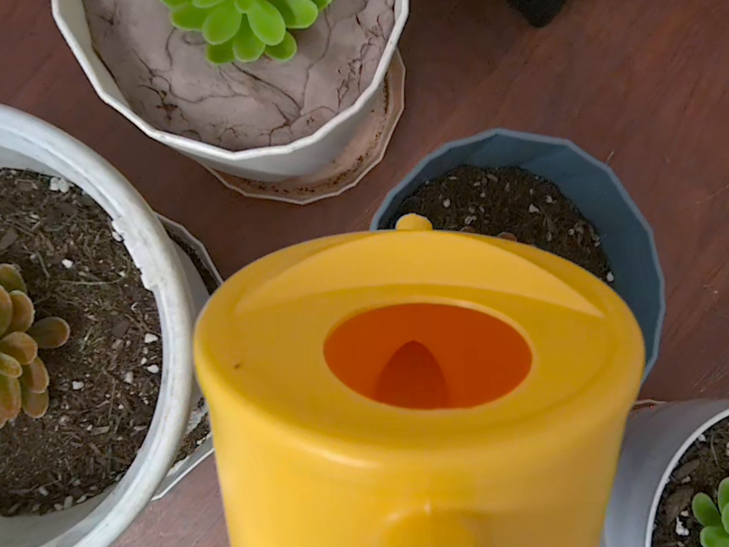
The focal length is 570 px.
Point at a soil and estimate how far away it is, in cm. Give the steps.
Pixel: (495, 201)
Edge pixels: (408, 186), (602, 237)
Apparent size = √((602 - 408)² + (237 - 186)²) = 201 px
True size ≈ 10.1 cm
Distance = focal length × true size / apparent size = 570 × 10.1 / 201 = 28.6 cm
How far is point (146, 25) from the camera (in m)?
0.241
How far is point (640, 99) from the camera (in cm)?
38.8
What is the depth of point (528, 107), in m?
0.375
